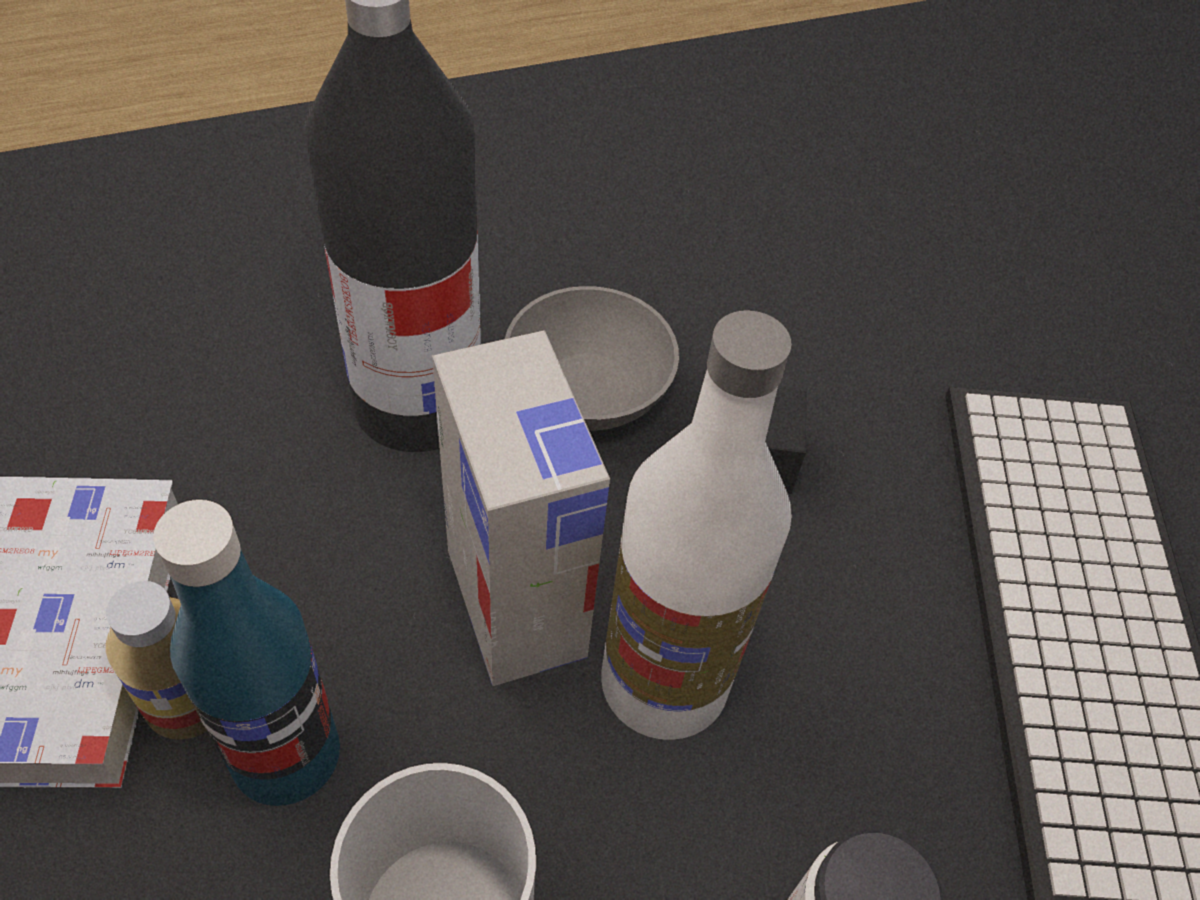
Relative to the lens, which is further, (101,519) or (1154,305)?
(1154,305)

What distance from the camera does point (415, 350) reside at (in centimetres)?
68.3

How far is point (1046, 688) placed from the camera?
2.218ft

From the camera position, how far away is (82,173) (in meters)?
0.902

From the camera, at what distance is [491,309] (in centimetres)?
84.5

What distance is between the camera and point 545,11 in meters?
2.202

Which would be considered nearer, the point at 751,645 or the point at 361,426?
the point at 751,645

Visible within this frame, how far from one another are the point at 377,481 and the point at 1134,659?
0.482m

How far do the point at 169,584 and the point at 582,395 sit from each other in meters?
0.294

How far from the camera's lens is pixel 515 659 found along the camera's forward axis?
0.651 meters

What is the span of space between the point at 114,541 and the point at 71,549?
0.078 feet

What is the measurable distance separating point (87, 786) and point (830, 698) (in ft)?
1.373

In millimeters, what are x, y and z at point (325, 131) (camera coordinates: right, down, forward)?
(-138, -160, 577)

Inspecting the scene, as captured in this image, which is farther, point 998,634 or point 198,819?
point 998,634

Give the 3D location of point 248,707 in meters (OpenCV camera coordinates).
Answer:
(-0.159, 0.116, 0.519)

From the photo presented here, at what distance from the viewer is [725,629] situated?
55.2 centimetres

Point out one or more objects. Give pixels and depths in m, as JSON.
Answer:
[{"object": "keyboard", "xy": [1083, 644], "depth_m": 0.692}, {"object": "bottle", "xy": [395, 219], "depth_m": 0.598}]

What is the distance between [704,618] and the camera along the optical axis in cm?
53.8
